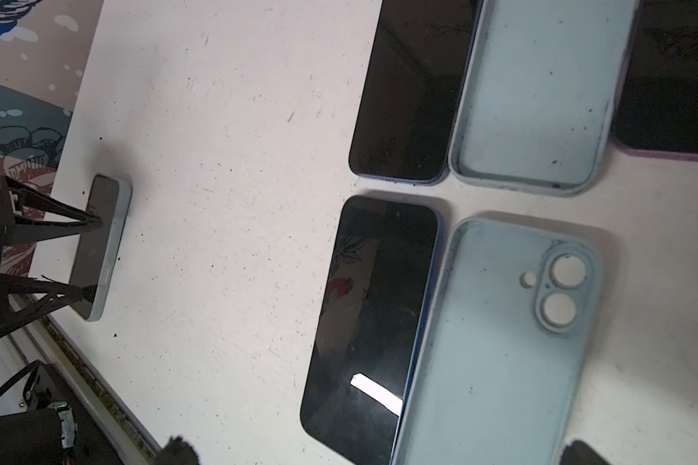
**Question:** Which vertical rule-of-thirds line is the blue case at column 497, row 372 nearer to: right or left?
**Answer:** Right.

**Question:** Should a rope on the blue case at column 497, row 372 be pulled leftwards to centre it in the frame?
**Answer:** Yes.

